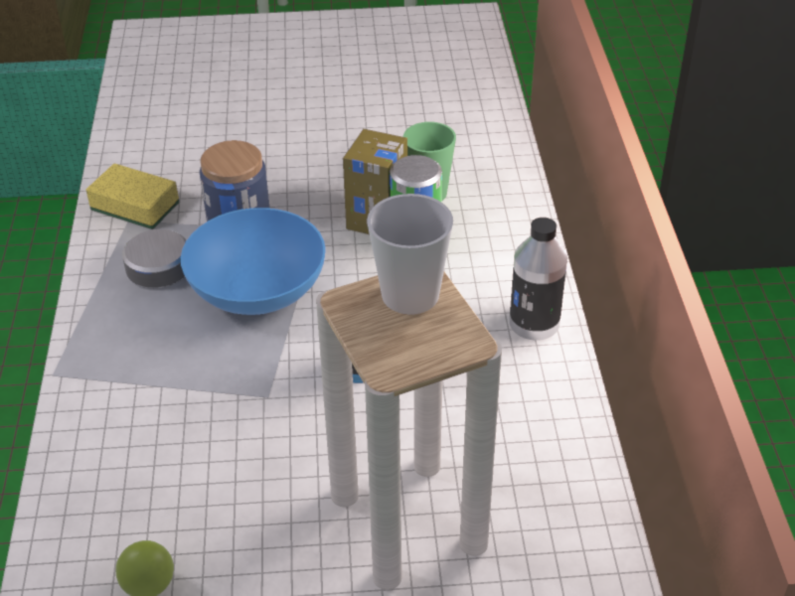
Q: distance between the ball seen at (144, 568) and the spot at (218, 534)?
0.11 m

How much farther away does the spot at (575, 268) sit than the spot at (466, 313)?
0.83 m

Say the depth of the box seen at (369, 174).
1.53 m

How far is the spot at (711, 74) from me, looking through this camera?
2.25 m

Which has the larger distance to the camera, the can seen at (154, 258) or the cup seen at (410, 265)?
the can

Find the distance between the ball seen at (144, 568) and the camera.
1.15 m

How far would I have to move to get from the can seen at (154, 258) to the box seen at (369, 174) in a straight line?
0.29 m

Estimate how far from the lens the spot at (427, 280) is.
1.04 m

